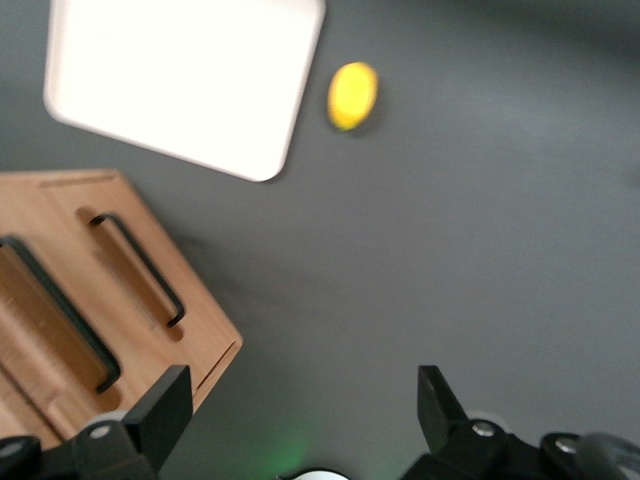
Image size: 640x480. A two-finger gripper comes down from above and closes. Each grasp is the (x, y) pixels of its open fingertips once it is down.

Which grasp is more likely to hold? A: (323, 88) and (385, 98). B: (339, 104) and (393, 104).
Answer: A

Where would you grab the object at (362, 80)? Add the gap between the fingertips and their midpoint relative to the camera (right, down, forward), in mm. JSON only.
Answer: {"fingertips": [[326, 98], [380, 98]], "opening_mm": 72, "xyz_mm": [39, -192, 521]}

